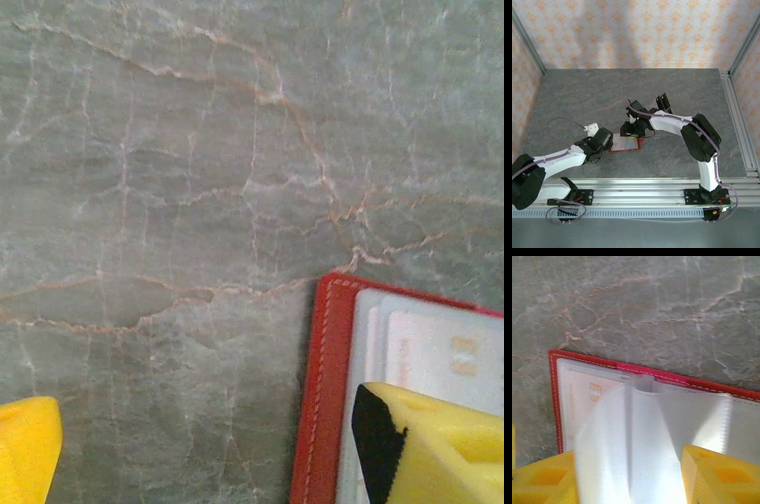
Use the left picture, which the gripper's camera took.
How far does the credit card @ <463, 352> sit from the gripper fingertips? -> about 3.7 in
